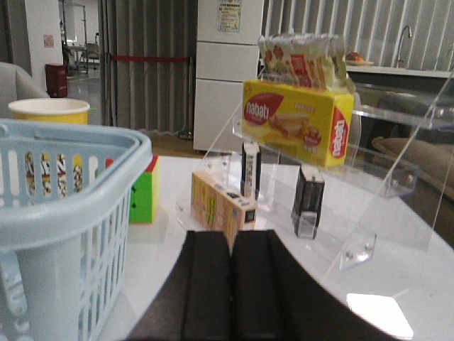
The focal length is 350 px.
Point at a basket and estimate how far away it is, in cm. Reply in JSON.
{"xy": [68, 175], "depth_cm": 41.7}
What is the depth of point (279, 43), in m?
0.54
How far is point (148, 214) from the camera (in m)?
0.58
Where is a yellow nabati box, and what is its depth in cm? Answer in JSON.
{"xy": [301, 121], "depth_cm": 47.5}
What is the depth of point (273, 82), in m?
0.54
